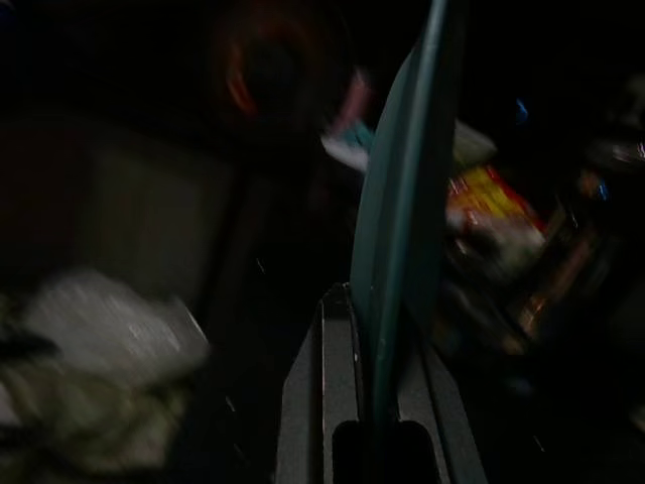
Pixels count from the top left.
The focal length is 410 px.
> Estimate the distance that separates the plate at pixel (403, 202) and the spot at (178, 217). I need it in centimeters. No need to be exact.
Around 93 centimeters.
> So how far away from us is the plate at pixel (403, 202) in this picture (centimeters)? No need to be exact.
Around 8 centimeters.
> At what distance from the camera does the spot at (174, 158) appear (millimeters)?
Around 884 millimeters.
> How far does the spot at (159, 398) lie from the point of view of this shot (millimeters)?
Around 771 millimeters.
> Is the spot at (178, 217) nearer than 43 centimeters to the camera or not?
No.
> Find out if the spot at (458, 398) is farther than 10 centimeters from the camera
No.
